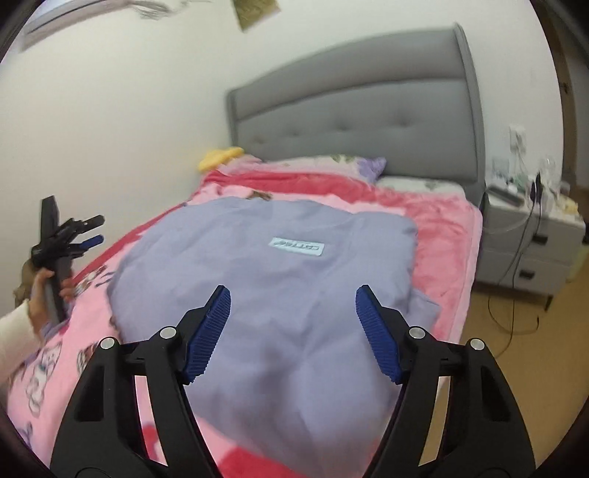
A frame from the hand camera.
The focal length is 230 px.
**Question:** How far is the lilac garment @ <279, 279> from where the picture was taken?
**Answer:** About 18.9 centimetres

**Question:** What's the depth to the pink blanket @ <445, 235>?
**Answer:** About 43.4 centimetres

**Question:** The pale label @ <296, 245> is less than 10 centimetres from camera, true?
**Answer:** No

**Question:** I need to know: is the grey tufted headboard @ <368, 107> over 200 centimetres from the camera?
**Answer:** No

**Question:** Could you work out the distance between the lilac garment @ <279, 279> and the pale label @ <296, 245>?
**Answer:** About 4.5 centimetres

